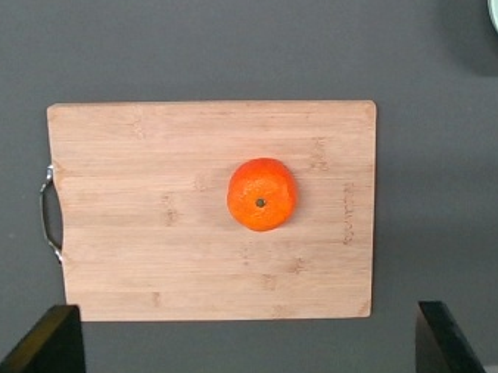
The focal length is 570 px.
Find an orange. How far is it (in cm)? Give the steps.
Pixel: (261, 187)
Edges: (262, 158), (262, 230)
Apparent size = 230 − 158 = 72 px
Actual size ≈ 7.0 cm
Depth = focal length × actual size / apparent size = 570 × 7.0 / 72 = 55.4 cm
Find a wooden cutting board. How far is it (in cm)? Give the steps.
Pixel: (156, 249)
Edges: (62, 212), (371, 208)
Apparent size = √((371 − 62)² + (212 − 208)²) = 309 px
Actual size ≈ 32.4 cm
Depth = focal length × actual size / apparent size = 570 × 32.4 / 309 = 59.8 cm
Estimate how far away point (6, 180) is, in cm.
59.7
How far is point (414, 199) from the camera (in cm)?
61.0
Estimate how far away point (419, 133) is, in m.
0.595
